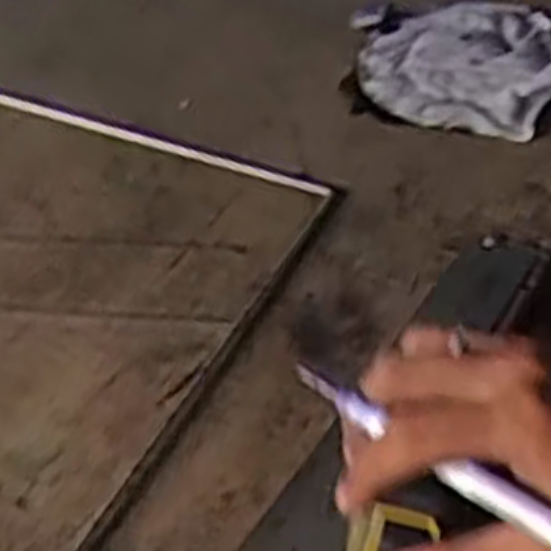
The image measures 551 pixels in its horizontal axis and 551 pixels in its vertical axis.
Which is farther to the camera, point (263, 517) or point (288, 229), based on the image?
point (288, 229)

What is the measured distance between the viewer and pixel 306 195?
0.74 m

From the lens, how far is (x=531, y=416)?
0.38m

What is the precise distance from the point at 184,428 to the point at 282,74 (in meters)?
0.39

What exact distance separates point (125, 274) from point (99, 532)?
19.4 centimetres

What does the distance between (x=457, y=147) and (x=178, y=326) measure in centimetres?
27.1

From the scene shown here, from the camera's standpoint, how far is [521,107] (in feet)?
2.74

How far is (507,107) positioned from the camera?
83.5cm

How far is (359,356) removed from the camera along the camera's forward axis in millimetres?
643

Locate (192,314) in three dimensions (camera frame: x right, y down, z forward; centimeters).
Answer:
(-4.8, 2.3, 65.1)

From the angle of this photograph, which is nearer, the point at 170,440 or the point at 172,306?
the point at 170,440

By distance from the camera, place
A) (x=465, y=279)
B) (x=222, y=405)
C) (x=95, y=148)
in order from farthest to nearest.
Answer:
(x=95, y=148)
(x=465, y=279)
(x=222, y=405)

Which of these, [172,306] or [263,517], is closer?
[263,517]

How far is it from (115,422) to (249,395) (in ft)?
0.24

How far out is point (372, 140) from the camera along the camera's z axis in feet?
2.69

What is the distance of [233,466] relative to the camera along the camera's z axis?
57.4 centimetres

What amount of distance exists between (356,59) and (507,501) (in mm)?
547

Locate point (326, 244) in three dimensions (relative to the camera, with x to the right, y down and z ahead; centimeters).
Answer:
(3.3, -1.9, 70.4)

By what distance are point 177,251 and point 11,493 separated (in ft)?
0.67

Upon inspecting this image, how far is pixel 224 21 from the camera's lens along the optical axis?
0.91 m

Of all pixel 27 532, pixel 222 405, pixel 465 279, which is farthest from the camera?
pixel 465 279

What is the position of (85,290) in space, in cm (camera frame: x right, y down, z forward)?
(-11.4, 1.0, 67.7)

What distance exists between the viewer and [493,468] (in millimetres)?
385
